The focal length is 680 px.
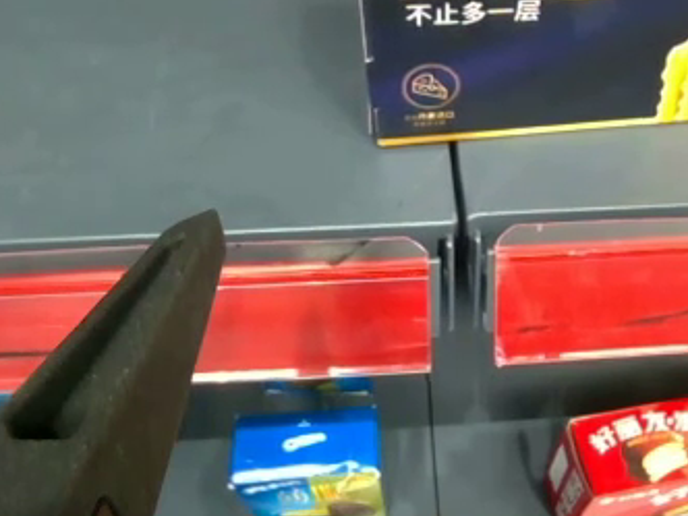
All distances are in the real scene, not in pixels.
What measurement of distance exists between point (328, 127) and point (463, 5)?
0.216ft

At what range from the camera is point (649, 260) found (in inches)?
7.19

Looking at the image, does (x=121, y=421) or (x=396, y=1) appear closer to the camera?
(x=121, y=421)

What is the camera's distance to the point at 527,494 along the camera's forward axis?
0.511 metres

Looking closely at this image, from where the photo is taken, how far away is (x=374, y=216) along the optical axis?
7.78 inches

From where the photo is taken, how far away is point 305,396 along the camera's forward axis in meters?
0.507

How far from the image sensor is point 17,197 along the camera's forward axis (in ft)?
0.721

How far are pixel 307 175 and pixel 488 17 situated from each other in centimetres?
7.2

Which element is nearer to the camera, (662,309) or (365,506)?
(662,309)

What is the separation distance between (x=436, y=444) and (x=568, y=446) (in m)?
0.131

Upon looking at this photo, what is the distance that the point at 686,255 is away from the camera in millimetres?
181

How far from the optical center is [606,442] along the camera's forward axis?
1.400ft

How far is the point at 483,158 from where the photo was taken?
0.670 feet

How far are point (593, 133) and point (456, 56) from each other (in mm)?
54

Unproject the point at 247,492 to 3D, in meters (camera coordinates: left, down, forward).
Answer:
(0.061, 0.154, 0.453)

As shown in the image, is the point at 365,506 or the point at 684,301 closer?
the point at 684,301

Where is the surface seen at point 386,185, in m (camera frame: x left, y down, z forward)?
(-0.013, -0.022, 0.205)
